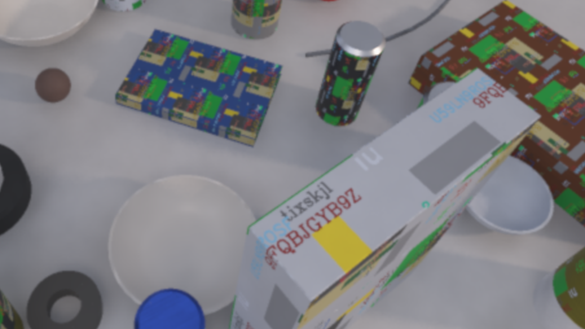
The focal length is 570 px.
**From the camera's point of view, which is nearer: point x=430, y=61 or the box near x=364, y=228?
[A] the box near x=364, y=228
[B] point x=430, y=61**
[A] the box near x=364, y=228

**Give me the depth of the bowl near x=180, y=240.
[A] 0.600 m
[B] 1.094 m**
[A] 0.600 m

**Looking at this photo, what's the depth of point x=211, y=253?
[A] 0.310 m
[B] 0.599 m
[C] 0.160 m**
[B] 0.599 m

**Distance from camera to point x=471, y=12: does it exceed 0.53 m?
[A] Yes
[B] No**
[A] Yes

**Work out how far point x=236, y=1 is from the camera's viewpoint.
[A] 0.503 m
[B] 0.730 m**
[B] 0.730 m

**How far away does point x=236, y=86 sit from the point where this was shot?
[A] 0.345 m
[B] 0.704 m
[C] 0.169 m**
[B] 0.704 m

